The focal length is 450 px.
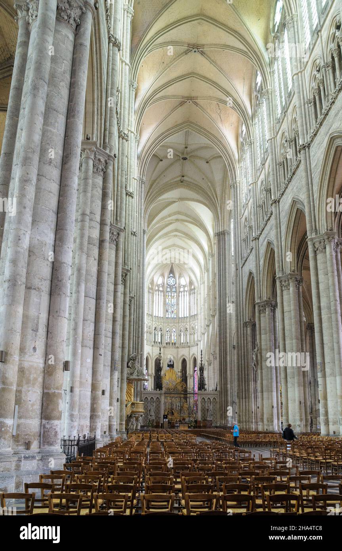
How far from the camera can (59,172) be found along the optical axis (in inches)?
423

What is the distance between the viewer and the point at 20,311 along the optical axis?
917 cm

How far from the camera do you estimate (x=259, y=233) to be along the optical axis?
1362 inches

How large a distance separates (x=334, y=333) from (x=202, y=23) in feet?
83.6

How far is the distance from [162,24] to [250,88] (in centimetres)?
914

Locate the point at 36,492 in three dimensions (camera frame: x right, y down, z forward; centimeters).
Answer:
(-251, 405, 845)

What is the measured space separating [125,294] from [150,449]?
1536 centimetres

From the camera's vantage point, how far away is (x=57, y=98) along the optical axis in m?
11.0

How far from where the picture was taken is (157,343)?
7881 cm

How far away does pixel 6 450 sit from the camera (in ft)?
27.4

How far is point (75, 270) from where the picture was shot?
50.4ft

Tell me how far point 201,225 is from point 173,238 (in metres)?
10.4

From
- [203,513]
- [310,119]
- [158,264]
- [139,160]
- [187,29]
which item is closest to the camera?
[203,513]

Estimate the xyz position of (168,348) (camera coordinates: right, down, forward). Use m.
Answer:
(-0.48, 12.70, 79.12)

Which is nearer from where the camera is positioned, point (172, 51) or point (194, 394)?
point (172, 51)

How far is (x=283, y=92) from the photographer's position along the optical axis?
2884 centimetres

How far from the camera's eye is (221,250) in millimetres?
53375

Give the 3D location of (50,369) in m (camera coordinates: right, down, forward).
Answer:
(-2.62, 2.04, 9.84)

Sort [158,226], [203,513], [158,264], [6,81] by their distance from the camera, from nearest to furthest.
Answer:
[203,513], [6,81], [158,226], [158,264]

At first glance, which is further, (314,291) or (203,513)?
(314,291)

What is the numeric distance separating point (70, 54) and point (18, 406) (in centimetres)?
883

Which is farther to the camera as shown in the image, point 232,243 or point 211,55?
point 232,243

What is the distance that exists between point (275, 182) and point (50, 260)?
22576 millimetres
